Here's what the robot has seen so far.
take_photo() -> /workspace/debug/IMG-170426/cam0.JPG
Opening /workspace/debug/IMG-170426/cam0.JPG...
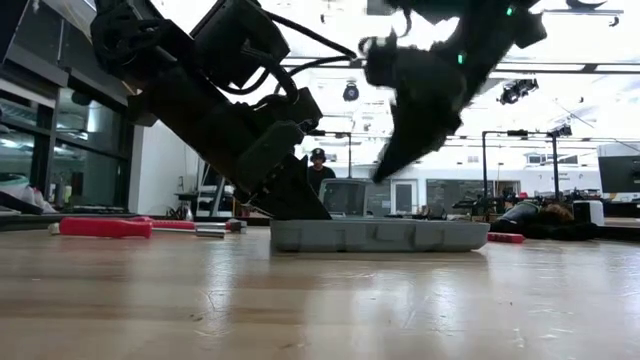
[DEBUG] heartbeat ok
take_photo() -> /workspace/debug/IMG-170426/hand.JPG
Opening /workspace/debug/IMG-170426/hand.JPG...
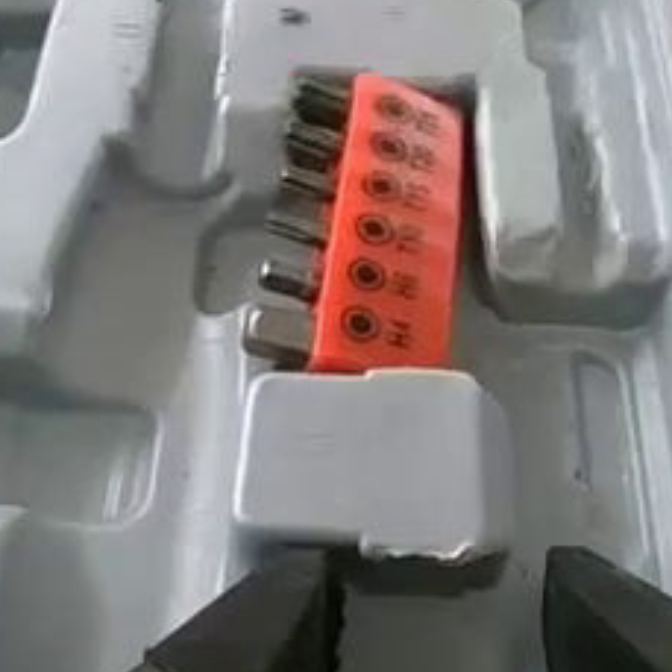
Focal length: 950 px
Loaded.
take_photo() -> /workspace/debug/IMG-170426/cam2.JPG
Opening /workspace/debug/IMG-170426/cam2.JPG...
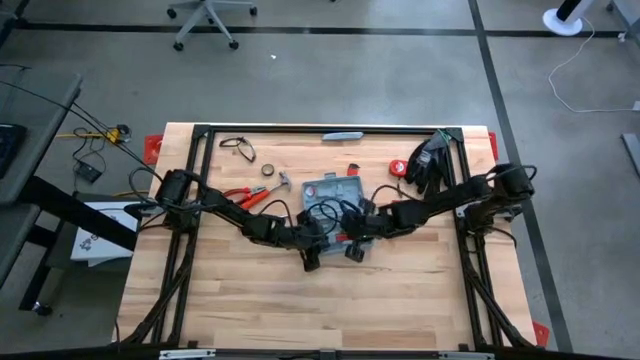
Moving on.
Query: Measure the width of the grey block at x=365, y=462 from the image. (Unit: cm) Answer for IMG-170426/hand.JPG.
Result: 3.2 cm.
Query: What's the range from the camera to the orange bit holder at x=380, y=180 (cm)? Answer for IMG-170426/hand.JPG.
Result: 13.1 cm.
